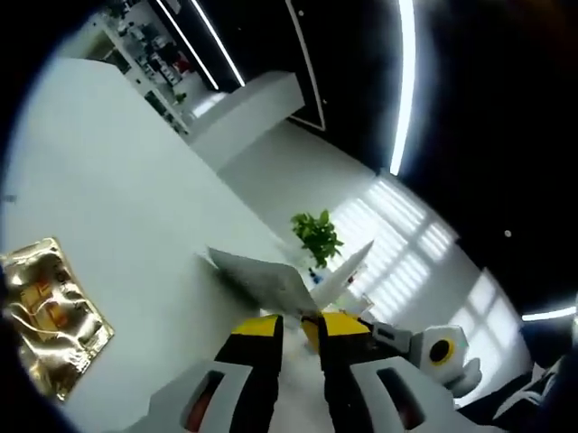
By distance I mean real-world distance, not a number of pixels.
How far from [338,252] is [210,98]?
5.672 meters

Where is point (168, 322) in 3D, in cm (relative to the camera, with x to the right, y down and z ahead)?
(-8.9, 6.5, 9.7)

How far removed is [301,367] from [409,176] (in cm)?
313.8

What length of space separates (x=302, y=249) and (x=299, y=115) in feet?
11.259

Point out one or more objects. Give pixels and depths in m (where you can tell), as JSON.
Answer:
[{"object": "thin sheet", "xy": [270, 280]}, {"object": "green plant", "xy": [316, 237], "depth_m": 1.107}, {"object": "white table", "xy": [136, 198], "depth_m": 0.153}, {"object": "gold packet", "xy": [51, 316]}]

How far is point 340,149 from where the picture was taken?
3.163 meters

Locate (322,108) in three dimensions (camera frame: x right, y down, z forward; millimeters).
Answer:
(410, -1970, 2692)

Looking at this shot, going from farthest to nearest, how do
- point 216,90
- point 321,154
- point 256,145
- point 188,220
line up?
1. point 216,90
2. point 256,145
3. point 321,154
4. point 188,220

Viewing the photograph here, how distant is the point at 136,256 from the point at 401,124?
227.0 centimetres

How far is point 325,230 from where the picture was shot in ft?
3.790

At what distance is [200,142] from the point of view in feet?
7.252

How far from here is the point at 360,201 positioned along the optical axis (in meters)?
2.743

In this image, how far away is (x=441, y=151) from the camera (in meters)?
1.762

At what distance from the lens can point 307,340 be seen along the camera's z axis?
0.962 ft

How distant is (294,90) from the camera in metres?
2.517

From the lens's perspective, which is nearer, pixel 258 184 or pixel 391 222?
pixel 391 222

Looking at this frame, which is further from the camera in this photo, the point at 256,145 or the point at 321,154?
the point at 256,145

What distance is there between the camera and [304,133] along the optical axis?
11.520 ft
